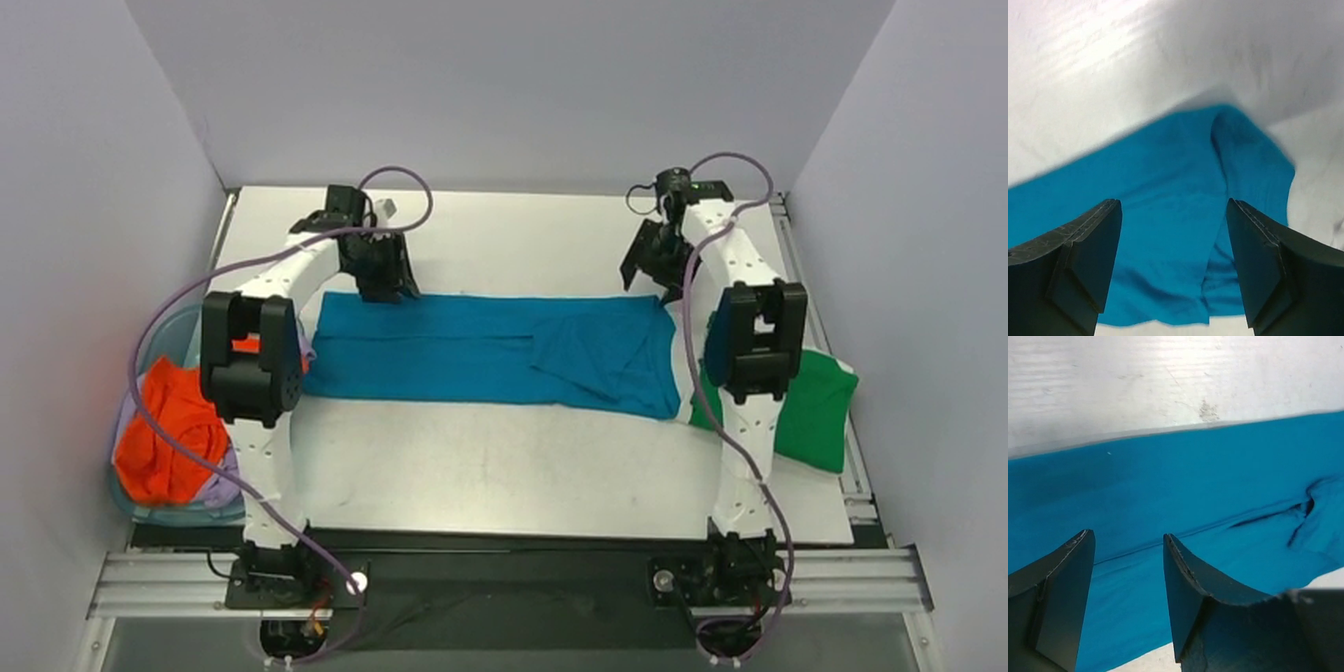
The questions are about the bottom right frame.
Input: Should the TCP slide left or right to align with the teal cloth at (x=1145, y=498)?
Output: Right
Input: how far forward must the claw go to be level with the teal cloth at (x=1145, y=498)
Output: 2.0 in
